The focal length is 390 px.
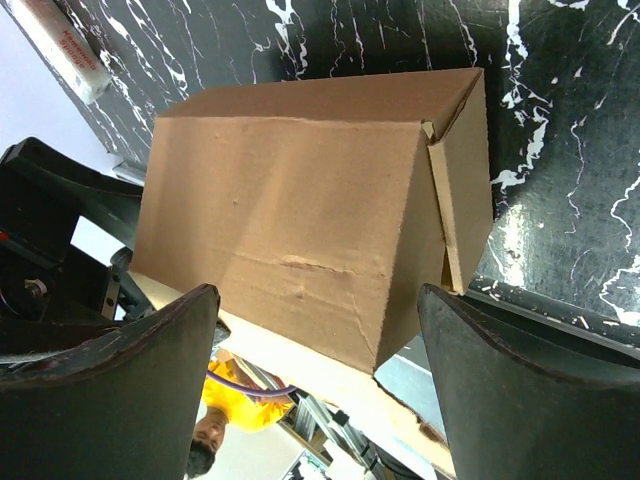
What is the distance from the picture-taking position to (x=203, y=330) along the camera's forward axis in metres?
0.129

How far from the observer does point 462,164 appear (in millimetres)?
155

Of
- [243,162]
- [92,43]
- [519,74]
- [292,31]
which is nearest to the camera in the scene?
[519,74]

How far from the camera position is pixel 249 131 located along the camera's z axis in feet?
0.597

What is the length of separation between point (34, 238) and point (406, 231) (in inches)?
7.99

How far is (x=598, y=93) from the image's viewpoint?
14.3 cm

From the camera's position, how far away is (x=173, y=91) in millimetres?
361

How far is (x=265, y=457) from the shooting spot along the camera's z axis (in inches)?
93.09

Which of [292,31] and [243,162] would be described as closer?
[243,162]

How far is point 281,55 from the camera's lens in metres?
0.238

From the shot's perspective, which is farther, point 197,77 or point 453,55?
point 197,77

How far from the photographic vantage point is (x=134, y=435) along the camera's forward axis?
82 millimetres

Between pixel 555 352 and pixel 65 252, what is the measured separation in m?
0.248

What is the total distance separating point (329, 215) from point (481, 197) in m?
0.082

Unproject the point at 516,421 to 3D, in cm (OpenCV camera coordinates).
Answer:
(3.8, 3.5, 7.6)

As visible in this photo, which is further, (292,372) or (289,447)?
(289,447)

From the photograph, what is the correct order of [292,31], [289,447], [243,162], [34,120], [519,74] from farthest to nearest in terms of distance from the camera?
1. [289,447]
2. [34,120]
3. [292,31]
4. [243,162]
5. [519,74]

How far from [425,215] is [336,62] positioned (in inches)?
4.53

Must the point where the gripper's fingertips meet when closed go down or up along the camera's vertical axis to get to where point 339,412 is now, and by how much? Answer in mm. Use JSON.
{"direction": "down", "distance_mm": 326}

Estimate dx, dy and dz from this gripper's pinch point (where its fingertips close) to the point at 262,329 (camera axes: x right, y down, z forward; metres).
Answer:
(-0.024, 0.016, 0.015)

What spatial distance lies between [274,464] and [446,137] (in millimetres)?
2629

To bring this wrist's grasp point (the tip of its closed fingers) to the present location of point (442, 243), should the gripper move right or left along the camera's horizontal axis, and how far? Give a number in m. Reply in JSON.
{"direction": "right", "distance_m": 0.053}

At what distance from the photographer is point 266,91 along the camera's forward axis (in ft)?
0.688

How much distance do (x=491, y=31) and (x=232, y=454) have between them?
2.660 metres

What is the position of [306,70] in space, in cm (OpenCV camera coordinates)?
(-1.0, -10.4, 23.3)

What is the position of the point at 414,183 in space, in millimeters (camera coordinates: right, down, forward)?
(31, -21, 136)

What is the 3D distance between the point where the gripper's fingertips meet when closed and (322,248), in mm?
18
